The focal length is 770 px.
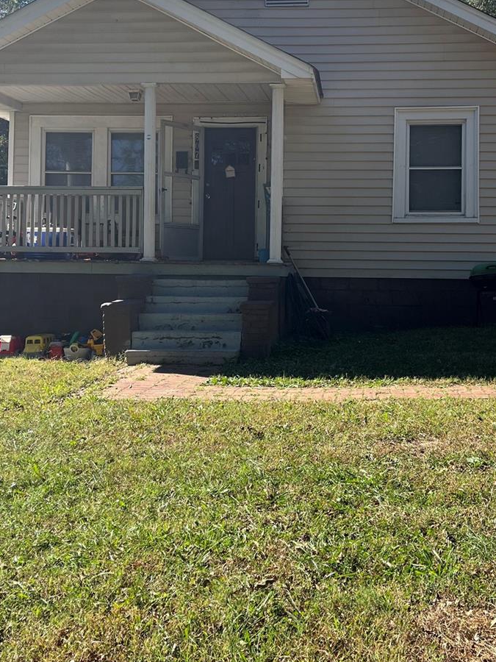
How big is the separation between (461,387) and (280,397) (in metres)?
1.77

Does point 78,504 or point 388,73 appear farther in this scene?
point 388,73

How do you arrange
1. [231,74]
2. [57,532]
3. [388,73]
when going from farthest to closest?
[388,73] → [231,74] → [57,532]

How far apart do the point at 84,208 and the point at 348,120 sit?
428cm

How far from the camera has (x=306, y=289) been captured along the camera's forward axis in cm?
1112

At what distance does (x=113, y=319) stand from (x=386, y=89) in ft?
18.6

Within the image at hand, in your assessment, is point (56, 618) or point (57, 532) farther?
point (57, 532)

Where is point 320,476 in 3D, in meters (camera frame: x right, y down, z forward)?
(0.42, 0.84, 4.58)

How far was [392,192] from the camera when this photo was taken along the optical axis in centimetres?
1167

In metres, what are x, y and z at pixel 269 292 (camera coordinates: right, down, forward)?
(0.26, -0.47, 9.31)

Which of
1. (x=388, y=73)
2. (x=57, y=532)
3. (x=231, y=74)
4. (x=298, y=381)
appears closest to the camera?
(x=57, y=532)

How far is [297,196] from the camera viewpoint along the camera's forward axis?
468 inches

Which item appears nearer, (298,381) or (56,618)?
(56,618)

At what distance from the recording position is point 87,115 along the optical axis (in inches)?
490

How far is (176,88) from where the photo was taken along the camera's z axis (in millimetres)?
10958

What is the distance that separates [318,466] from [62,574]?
1.76 meters

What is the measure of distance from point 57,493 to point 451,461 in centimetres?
235

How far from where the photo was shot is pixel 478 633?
9.78ft

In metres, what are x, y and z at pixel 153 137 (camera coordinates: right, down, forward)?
(-1.23, -2.53, 9.99)

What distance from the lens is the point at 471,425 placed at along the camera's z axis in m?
5.54

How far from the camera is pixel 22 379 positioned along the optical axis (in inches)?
310

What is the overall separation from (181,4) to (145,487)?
23.2ft

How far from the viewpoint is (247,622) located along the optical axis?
3.10m
